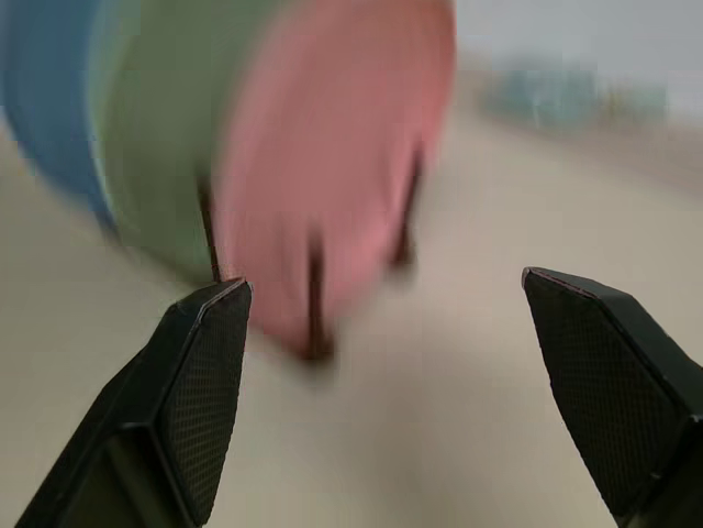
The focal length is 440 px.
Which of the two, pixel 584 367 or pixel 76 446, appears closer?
pixel 76 446

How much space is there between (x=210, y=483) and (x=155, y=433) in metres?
0.022

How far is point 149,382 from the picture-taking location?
60 mm

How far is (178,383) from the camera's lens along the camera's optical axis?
0.062 meters

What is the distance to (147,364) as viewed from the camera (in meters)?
0.063

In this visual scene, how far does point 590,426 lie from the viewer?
0.246ft

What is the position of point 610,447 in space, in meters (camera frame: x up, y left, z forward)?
(-0.030, -0.043, 0.070)

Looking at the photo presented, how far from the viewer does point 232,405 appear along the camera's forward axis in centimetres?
8.7

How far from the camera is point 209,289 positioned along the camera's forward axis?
0.086m

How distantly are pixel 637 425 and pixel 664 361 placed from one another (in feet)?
0.034

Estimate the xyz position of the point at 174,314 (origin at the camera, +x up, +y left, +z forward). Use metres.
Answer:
(-0.009, 0.029, 0.073)

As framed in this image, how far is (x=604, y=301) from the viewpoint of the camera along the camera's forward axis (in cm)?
7.3

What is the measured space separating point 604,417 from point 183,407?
6.7cm

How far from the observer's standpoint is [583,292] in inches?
3.06

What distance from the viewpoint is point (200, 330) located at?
0.231 feet

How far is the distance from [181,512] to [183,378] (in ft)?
0.067

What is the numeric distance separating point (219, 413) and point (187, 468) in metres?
0.015

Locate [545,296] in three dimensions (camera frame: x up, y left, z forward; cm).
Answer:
(-0.7, -4.2, 9.1)
